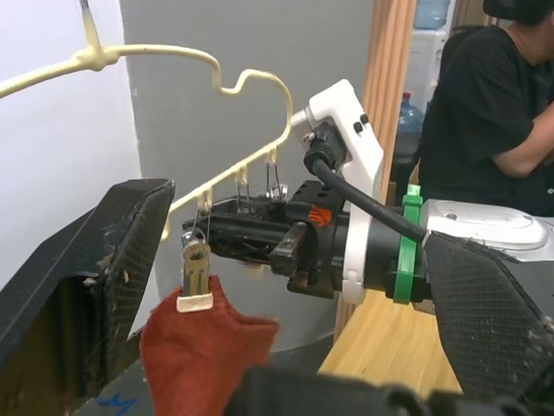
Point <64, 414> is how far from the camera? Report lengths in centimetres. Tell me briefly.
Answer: Estimated at 6.9 cm.
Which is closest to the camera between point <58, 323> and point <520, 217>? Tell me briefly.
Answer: It looks like point <58, 323> is nearer.
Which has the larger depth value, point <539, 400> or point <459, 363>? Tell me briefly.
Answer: I think point <459, 363>.
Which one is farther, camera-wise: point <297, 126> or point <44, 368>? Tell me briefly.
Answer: Farther: point <297, 126>
